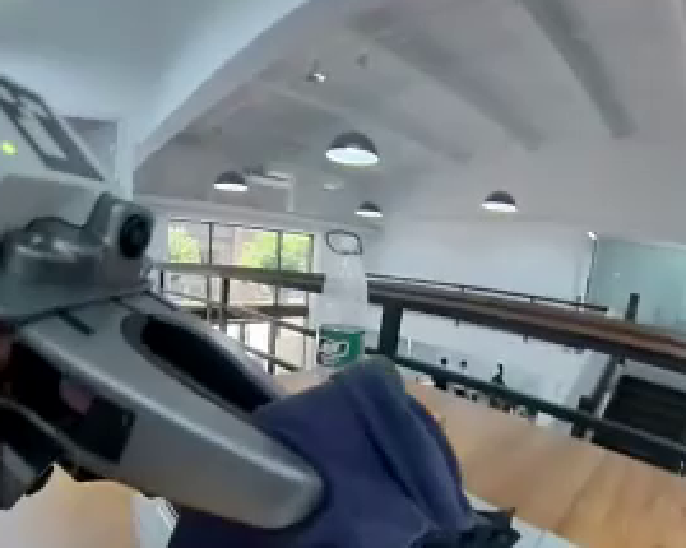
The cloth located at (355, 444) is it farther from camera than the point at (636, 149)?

no

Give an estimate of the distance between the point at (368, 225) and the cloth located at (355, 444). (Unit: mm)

Roughly 7715 mm.

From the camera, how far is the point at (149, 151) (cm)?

Approximately 370.5 cm.

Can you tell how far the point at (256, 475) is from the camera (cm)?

Approximately 10.0 cm.

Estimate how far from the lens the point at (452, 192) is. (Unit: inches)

About 266.3 in from the camera.

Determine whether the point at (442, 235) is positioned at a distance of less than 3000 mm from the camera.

no

